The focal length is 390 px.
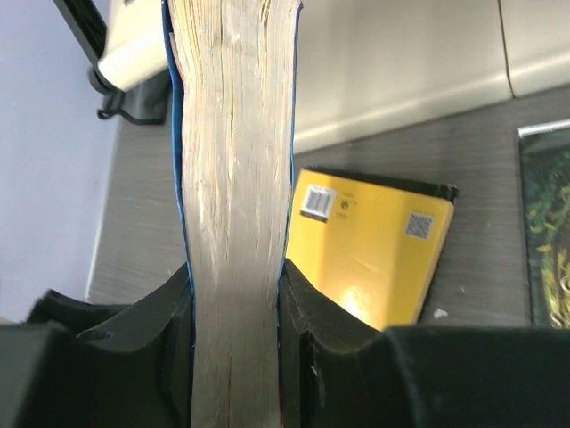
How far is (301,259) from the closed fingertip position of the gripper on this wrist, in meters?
0.24

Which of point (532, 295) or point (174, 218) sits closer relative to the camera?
point (532, 295)

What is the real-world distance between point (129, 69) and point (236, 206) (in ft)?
0.73

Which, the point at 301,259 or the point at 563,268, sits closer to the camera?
the point at 563,268

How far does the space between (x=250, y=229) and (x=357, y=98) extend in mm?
304

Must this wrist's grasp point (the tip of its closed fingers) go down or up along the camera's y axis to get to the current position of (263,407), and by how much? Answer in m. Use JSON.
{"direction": "down", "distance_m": 0.043}

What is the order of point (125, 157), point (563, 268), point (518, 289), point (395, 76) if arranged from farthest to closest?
point (125, 157), point (395, 76), point (518, 289), point (563, 268)

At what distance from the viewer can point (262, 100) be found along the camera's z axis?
111 millimetres

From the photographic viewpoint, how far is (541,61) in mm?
300

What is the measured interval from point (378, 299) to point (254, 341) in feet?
0.76

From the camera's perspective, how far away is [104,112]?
0.62m

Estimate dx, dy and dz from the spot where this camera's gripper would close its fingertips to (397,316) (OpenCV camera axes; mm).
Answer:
(108, 64, 172)

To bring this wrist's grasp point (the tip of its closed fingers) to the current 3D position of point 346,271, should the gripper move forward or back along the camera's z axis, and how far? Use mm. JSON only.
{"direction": "forward", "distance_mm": 203}

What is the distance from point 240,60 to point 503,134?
0.961ft

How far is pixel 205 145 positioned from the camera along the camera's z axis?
105 mm

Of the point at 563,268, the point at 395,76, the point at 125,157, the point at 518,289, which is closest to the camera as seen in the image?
the point at 563,268

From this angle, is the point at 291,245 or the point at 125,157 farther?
the point at 125,157

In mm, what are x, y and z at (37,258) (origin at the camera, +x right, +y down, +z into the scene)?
(-448, 80, 654)

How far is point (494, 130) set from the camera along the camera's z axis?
333 mm

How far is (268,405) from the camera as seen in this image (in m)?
0.12

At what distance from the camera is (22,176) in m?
0.63

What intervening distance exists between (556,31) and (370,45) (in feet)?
0.48

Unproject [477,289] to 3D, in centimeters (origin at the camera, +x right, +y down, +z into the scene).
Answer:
(15.3, 6.0, 32.1)

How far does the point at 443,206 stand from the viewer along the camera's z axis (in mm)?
317

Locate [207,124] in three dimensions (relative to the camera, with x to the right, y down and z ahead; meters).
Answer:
(-0.021, -0.025, 0.104)

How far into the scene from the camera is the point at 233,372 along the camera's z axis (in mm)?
116

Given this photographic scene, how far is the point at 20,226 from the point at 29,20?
1.175 ft
